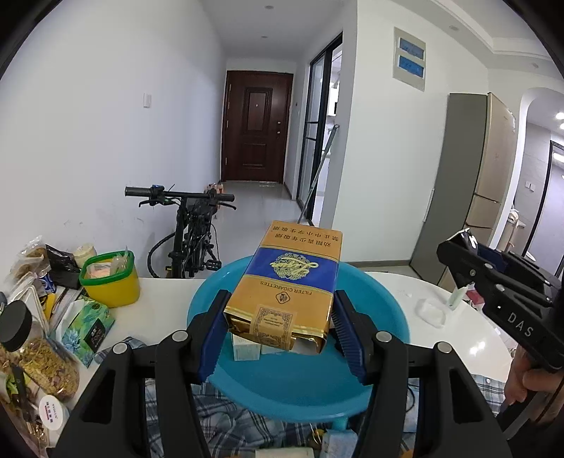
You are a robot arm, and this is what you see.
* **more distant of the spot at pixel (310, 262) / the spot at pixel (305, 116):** The spot at pixel (305, 116)
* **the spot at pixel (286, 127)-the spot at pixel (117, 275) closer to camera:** The spot at pixel (117, 275)
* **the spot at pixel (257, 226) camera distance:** 247 cm
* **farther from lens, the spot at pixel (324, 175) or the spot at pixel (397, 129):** The spot at pixel (324, 175)
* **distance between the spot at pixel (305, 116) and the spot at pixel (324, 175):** 106 cm
